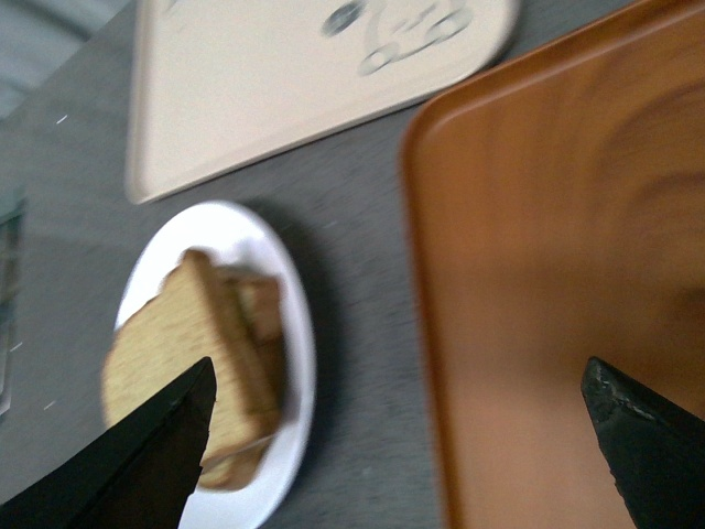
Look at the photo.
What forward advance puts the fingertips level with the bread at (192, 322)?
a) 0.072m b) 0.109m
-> b) 0.109m
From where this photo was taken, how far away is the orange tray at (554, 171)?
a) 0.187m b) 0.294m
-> a) 0.187m
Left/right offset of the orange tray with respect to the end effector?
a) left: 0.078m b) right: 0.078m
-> b) right: 0.078m
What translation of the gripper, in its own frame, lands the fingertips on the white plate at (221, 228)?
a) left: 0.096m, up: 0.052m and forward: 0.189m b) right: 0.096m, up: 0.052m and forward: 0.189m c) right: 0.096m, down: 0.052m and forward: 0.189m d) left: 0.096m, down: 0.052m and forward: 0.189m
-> d) left: 0.096m, down: 0.052m and forward: 0.189m
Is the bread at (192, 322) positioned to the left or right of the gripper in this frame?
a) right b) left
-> b) left
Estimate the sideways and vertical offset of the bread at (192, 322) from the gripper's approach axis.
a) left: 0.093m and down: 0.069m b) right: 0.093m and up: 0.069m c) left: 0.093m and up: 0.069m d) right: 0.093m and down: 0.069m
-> a) left: 0.093m and down: 0.069m
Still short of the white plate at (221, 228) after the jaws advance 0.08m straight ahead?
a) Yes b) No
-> a) Yes
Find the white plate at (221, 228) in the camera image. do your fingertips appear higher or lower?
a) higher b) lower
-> b) lower
